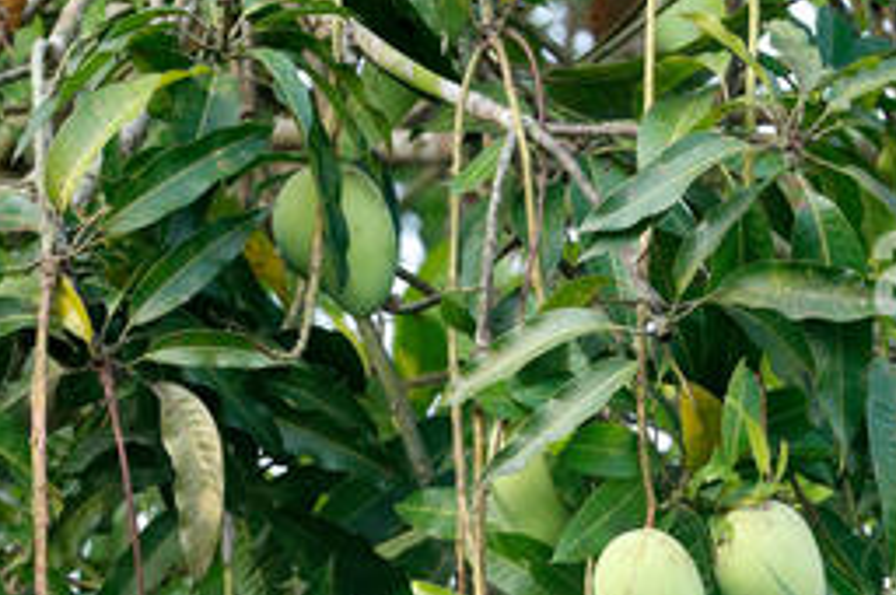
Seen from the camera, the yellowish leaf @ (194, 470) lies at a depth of 241 centimetres.
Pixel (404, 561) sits 282 centimetres from the camera.
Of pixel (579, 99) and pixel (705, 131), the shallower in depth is pixel (705, 131).
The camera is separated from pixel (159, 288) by 248 centimetres.
